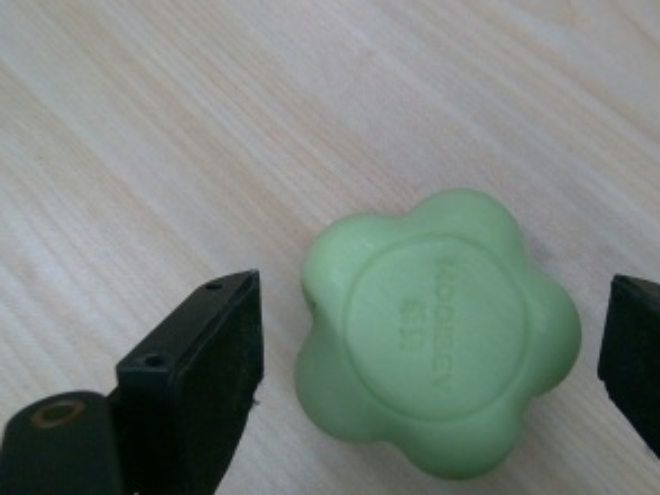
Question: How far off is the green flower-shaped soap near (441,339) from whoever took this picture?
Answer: Around 0.103 m.

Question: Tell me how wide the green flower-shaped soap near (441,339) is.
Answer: Around 0.062 m.

